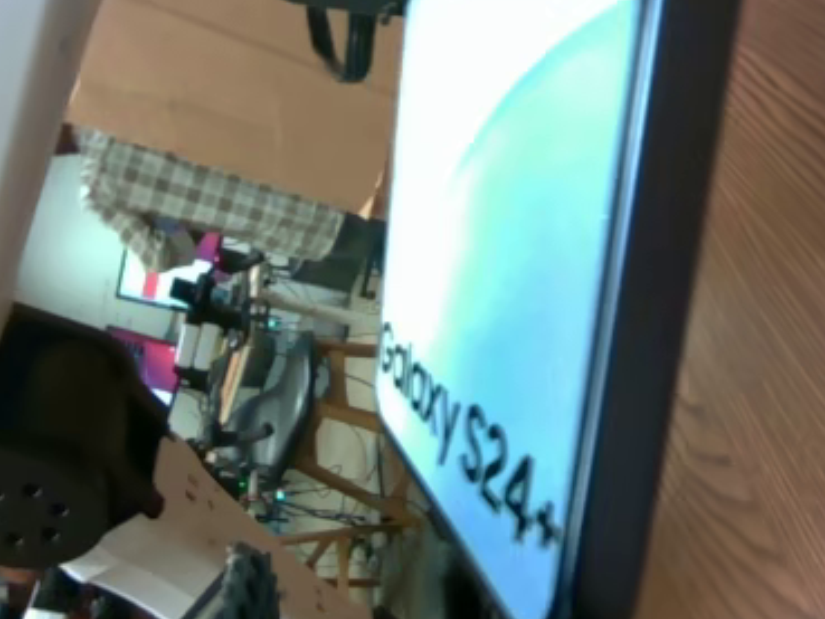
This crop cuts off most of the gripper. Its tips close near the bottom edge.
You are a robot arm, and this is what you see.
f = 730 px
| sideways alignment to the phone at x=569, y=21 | 16mm right. |
